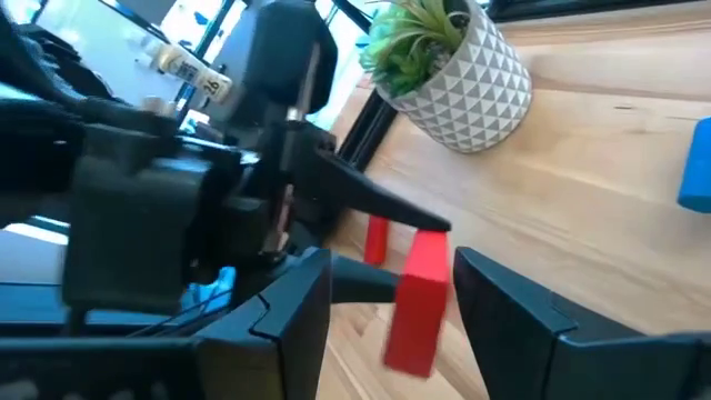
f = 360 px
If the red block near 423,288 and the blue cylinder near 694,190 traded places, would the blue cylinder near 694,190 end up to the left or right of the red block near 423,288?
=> left
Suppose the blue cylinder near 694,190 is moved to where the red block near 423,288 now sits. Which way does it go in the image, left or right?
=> left
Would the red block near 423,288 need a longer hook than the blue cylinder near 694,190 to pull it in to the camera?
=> no
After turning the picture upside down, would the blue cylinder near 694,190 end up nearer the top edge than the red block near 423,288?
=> no
